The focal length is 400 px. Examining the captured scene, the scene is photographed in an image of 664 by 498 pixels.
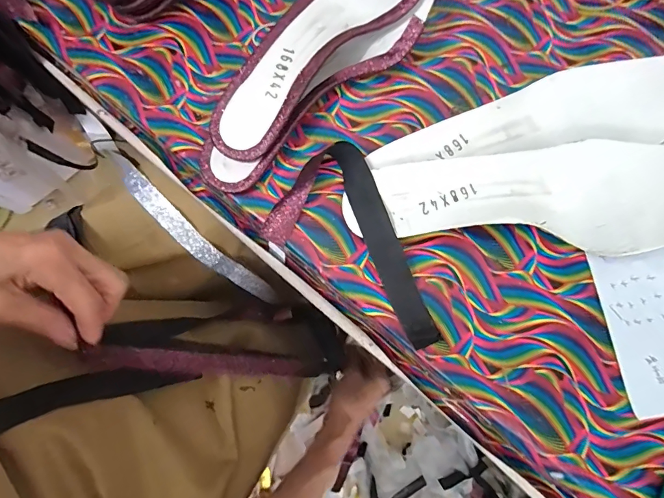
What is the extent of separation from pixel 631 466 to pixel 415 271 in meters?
0.20

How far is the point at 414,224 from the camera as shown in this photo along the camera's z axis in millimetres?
291

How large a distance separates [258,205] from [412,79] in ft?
0.56

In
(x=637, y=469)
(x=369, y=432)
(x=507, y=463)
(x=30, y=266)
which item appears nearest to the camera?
(x=30, y=266)

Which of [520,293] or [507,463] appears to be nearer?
[520,293]

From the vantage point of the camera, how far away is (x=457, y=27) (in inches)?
13.89

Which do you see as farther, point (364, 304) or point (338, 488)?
point (338, 488)

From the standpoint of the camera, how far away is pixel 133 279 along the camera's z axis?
0.40 metres

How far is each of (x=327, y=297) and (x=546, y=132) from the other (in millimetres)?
227

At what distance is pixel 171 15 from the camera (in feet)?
1.17

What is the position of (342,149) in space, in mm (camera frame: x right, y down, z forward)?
(8, -76, 306)

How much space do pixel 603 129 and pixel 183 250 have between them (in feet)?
1.25

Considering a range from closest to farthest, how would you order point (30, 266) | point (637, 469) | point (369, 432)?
1. point (30, 266)
2. point (637, 469)
3. point (369, 432)

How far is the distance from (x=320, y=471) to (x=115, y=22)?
47.3 centimetres

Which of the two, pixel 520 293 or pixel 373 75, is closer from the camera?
pixel 520 293

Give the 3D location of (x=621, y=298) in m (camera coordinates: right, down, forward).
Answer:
(0.217, 0.037, 0.302)

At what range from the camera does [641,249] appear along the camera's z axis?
265 millimetres

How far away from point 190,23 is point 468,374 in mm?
371

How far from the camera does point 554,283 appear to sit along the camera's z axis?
306 millimetres

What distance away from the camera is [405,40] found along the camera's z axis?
1.060 ft

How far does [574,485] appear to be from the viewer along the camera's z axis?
0.28 m

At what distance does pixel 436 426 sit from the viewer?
0.88 metres

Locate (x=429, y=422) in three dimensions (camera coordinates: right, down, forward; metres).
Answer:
(0.219, 0.389, 0.901)
